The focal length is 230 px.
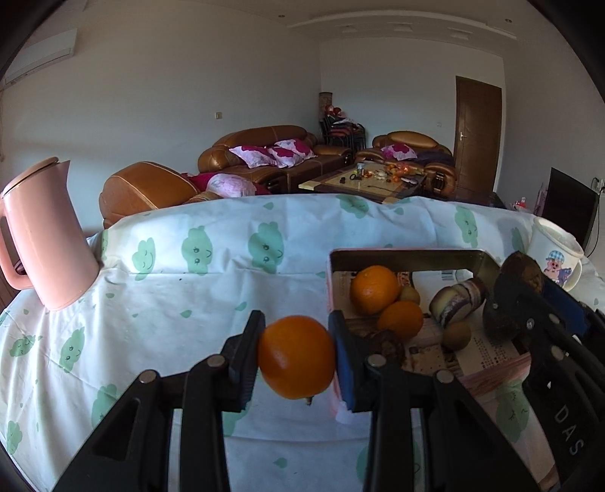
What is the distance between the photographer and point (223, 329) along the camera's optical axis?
0.201 m

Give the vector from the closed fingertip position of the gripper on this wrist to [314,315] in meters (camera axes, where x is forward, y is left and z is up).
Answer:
(0.084, -0.018, -0.019)

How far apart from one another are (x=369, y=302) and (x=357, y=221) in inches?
4.65

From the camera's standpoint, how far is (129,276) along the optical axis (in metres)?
0.276

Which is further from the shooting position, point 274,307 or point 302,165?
point 302,165

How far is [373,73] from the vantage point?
3016 millimetres

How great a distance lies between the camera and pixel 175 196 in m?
0.996

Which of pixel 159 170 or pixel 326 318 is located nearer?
pixel 326 318

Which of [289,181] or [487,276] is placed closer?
[487,276]

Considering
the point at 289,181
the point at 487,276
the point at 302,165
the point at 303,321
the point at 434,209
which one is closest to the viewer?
the point at 303,321

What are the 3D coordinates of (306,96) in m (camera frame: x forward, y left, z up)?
(3.386, -0.187, 2.896)

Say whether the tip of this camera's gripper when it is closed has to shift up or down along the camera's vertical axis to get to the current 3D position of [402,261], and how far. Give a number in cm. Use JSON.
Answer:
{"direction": "up", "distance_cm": 3.2}

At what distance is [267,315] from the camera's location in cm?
21.3

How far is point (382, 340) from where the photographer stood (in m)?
0.149

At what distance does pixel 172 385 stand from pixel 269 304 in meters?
0.159

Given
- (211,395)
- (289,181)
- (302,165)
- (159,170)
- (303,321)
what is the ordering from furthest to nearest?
(302,165), (289,181), (159,170), (303,321), (211,395)

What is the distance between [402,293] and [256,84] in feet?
11.324

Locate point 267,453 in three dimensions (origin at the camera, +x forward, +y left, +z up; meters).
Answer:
(0.109, 0.018, -0.125)

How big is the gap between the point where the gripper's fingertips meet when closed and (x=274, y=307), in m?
0.096

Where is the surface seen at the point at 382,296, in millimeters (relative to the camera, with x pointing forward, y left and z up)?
(184, -73, -32)

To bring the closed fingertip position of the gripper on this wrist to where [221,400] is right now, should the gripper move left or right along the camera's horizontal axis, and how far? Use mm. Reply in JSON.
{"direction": "left", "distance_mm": 24}

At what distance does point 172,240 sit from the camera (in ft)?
0.927

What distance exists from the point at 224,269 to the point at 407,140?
12.842ft

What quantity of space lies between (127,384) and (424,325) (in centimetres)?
27.7

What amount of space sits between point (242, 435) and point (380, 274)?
0.168 metres

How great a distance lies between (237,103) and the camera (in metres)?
2.428

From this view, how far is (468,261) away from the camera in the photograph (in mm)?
224
